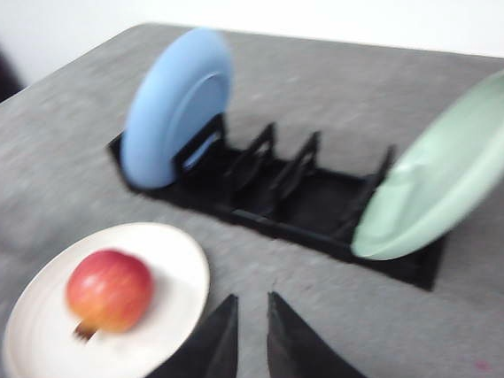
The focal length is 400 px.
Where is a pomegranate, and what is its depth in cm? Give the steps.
Pixel: (111, 291)
Opposite edges: (65, 289), (153, 292)
Size in the image = sqrt((153 - 65)**2 + (292 - 289)**2) = 88 px
Real size ~ 8.0 cm
Distance from the camera = focal length * real size / size in the image = 400 * 8.0 / 88 = 36.4 cm
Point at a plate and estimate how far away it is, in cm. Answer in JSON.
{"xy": [178, 256], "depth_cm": 44.4}
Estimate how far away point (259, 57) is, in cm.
80.2
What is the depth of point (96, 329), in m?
0.379
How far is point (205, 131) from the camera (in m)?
0.510
